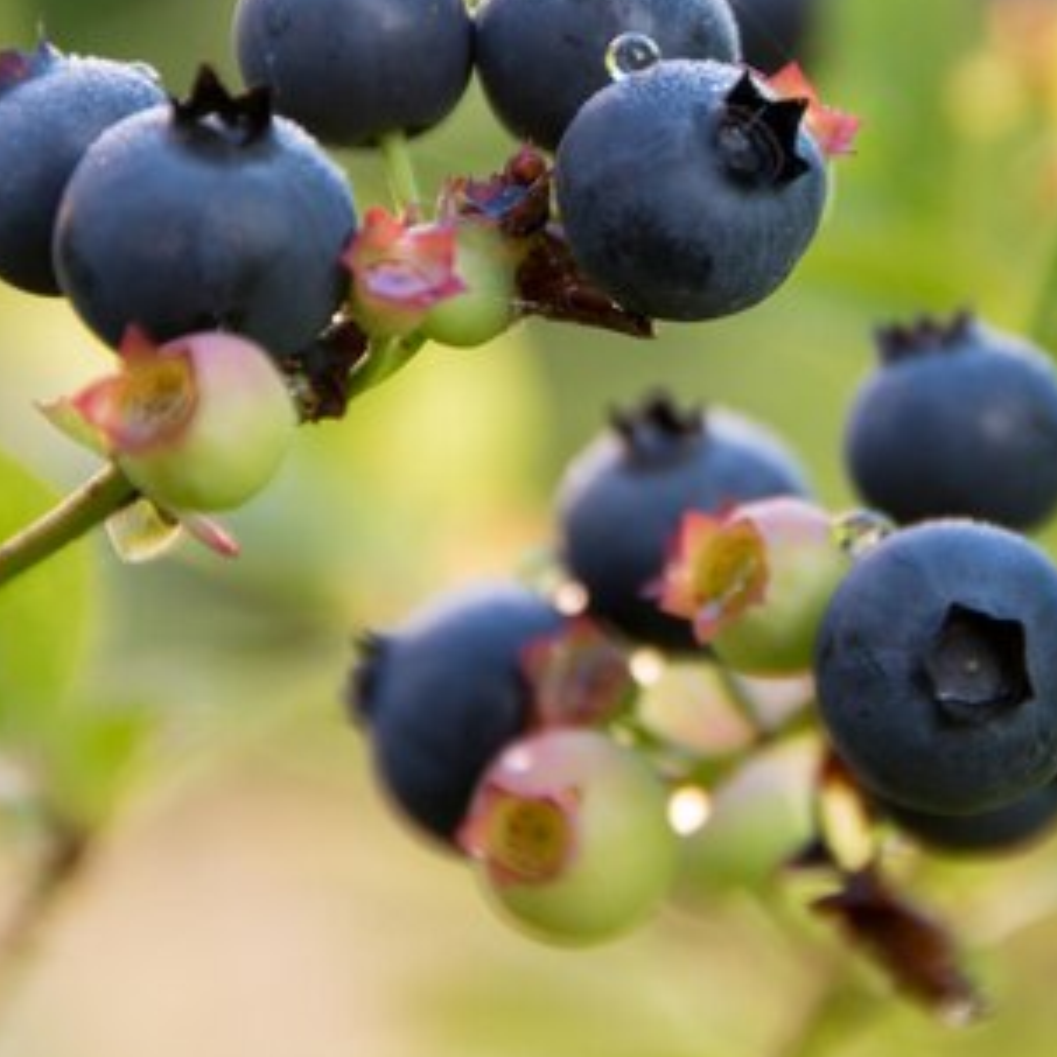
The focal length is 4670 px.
camera-to-blueberry at column 208, row 225 distance (mm) ... 203
estimated width of the blueberry at column 208, row 225 (mm) ... 13
deeper of the cluster of blueberries at column 407, row 274 and the leaf with pointed tip at column 12, row 614 ... leaf with pointed tip
